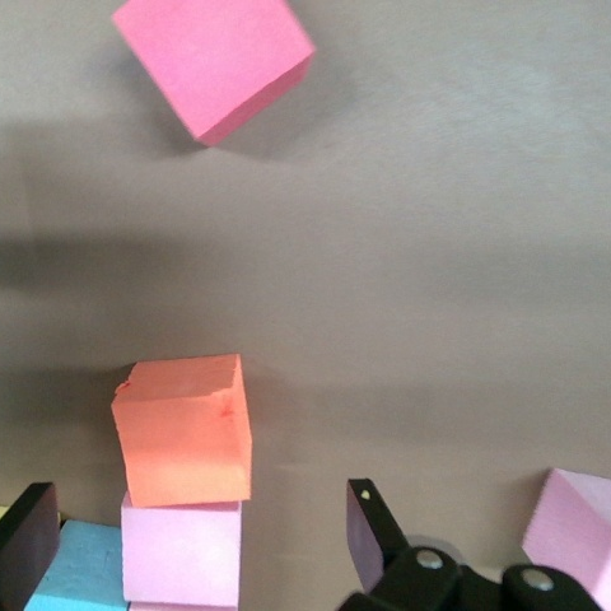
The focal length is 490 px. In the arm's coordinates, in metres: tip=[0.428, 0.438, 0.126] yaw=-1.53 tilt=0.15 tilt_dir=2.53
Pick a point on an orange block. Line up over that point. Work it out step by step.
Orange block: pixel (181, 430)
Where the gripper would land: (225, 396)
Offset right in the image ≈ -0.021 m
Offset up in the image ≈ -0.016 m
Image right, in the arm's axes = (cos(yaw), sin(yaw)) = (cos(-1.53), sin(-1.53)) = (0.041, -0.999)
Image up, in the arm's axes = (-sin(yaw), cos(yaw)) = (0.999, 0.041)
Move = offset right * image right + offset up * image up = -0.021 * (0.041, -0.999) + (-0.016) * (0.999, 0.041) = (-0.017, 0.020) m
New position = tip + move = (0.428, 0.438) + (-0.017, 0.020) = (0.411, 0.458) m
Length of the move = sqrt((-0.017)^2 + 0.020^2) = 0.026 m
Lined up already (within 0.02 m)? 0.026 >= 0.02, so no
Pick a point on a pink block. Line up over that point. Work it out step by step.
Pink block: pixel (181, 553)
Where the gripper would land: (225, 396)
Offset right in the image ≈ -0.025 m
Offset up in the image ≈ -0.089 m
Image right, in the arm's axes = (cos(yaw), sin(yaw)) = (cos(-1.53), sin(-1.53)) = (0.041, -0.999)
Image up, in the arm's axes = (-sin(yaw), cos(yaw)) = (0.999, 0.041)
Move = offset right * image right + offset up * image up = -0.025 * (0.041, -0.999) + (-0.089) * (0.999, 0.041) = (-0.090, 0.021) m
New position = tip + move = (0.428, 0.438) + (-0.090, 0.021) = (0.338, 0.459) m
Length of the move = sqrt((-0.090)^2 + 0.021^2) = 0.092 m
Lined up already (within 0.02 m)? 0.092 >= 0.02, so no
